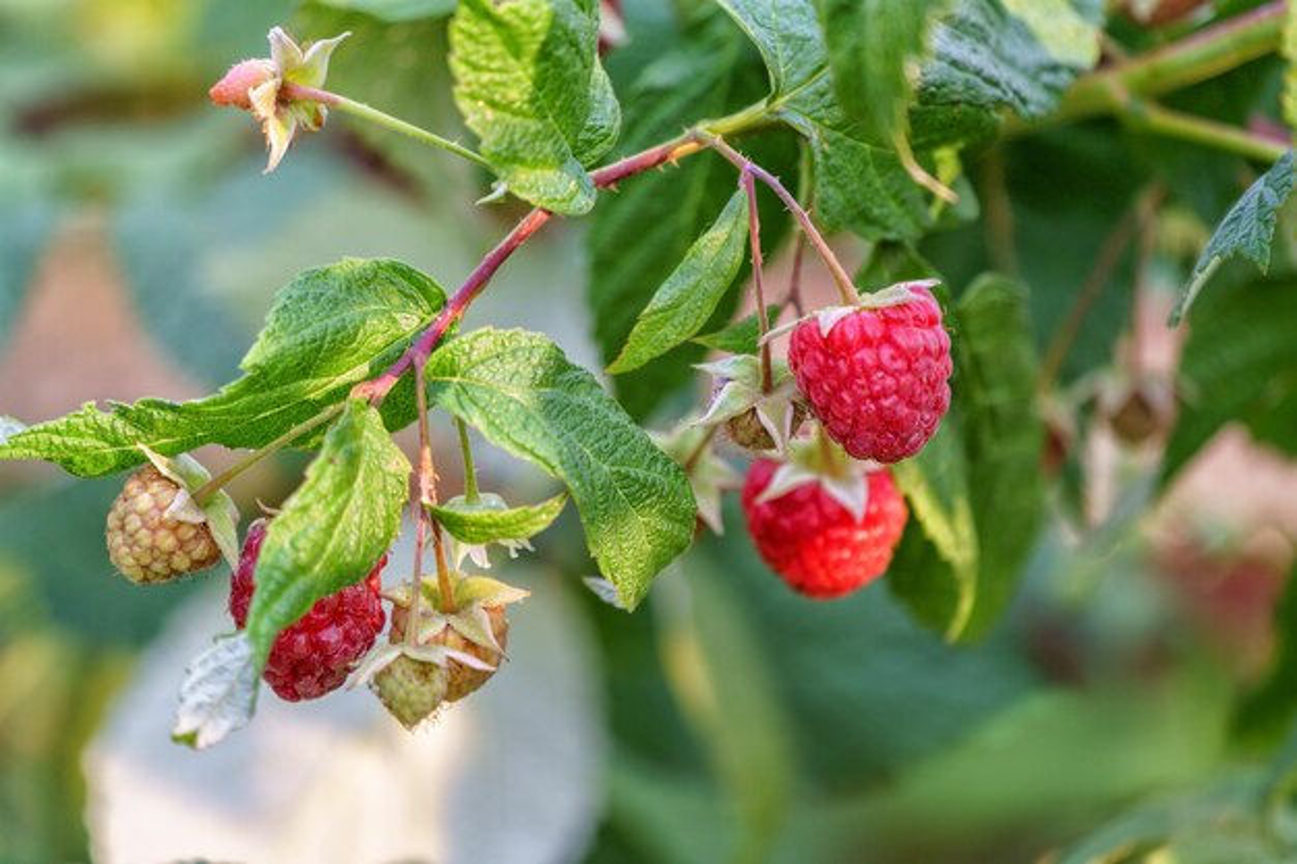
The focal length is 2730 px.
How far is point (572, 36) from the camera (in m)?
0.31
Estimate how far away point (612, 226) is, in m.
0.40
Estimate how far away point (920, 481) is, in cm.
37.7
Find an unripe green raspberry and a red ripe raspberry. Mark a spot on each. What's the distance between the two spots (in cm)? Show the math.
Unripe green raspberry: at (154, 533), depth ≈ 31.8 cm
Red ripe raspberry: at (315, 632), depth ≈ 32.0 cm
Offset across the image ≈ 2.2 cm
Depth offset = 32.0 - 31.8 = 0.2 cm
Straight-line distance = sqrt(offset across the image^2 + depth offset^2) = sqrt(2.2^2 + 0.2^2) = 2.2 cm
